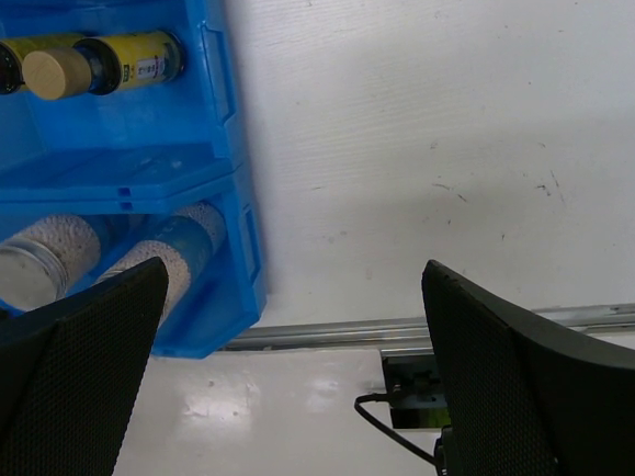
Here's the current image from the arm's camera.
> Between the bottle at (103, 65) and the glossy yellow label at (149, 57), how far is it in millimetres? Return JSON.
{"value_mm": 44}
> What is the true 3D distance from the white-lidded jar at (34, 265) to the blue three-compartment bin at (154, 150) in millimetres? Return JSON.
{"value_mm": 146}
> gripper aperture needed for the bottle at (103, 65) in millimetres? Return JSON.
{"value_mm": 37}
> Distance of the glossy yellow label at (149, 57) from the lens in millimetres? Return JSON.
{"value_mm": 321}
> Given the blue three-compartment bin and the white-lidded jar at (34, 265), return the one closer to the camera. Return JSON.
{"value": "white-lidded jar"}
